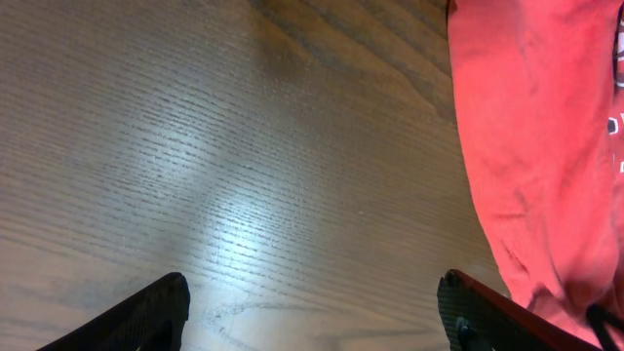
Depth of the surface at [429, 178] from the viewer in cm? It's 22.5 centimetres away.
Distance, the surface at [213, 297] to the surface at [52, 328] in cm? About 12.2 centimetres apart.
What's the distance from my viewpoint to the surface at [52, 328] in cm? The depth is 23.9 centimetres.
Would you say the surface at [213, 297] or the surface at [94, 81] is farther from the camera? That would be the surface at [213, 297].
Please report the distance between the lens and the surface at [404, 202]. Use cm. About 23.2 centimetres.
